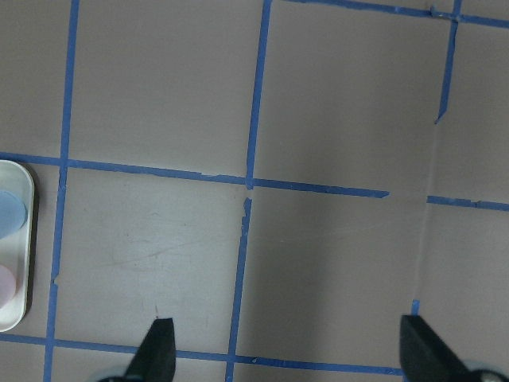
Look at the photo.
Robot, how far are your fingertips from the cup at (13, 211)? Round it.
17 inches
